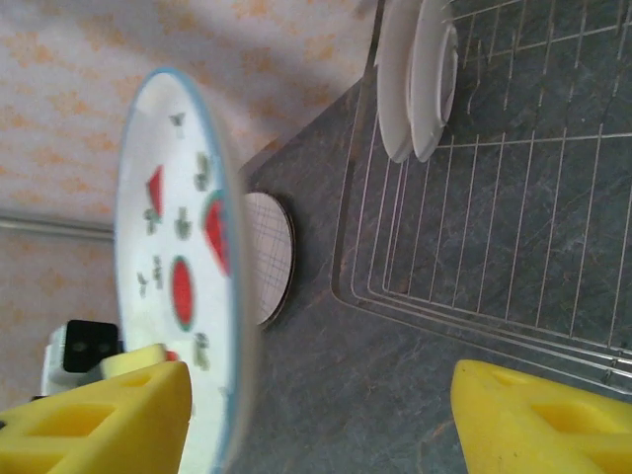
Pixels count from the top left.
Check whether the end effector's approach axis comes within 33 millimetres of the plate at (185, 264). (yes/no) Answer: No.
Operator check: the dish rack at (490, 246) left or right of TCP? Answer in a sentence. Answer: To grasp the dish rack, the jaws have to slide right.
